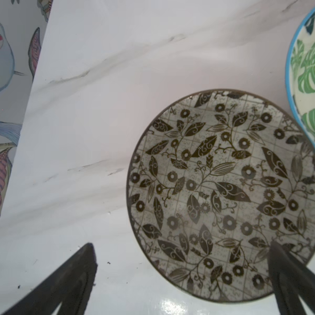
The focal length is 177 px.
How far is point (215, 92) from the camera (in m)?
0.112
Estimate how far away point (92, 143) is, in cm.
18.4
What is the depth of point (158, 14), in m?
0.189
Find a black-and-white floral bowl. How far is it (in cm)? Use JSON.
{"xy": [226, 191], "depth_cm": 15.2}
